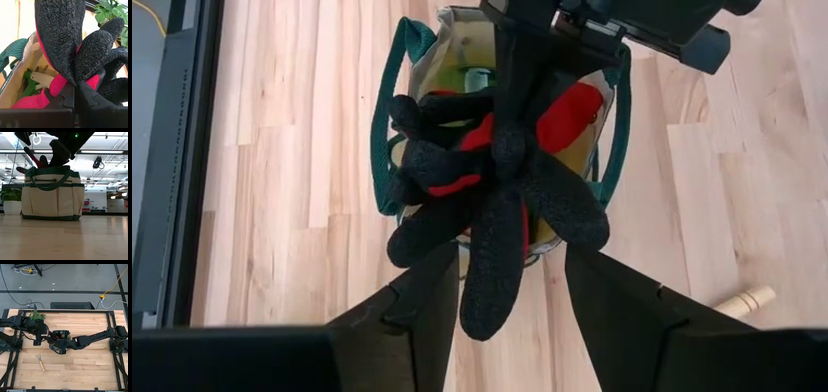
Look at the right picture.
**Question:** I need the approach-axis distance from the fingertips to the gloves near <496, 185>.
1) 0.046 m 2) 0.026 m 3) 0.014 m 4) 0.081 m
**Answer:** 4) 0.081 m

